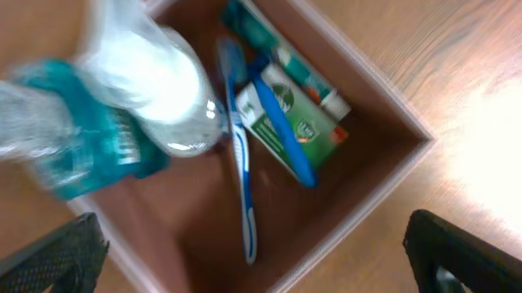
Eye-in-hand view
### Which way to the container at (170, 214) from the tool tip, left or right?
left

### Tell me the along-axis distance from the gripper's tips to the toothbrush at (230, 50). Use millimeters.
199

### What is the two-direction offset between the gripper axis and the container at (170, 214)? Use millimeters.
77 to the left and 132 down

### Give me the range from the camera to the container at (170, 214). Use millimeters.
285

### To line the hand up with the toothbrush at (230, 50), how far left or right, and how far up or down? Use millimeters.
24 to the left and 1 up

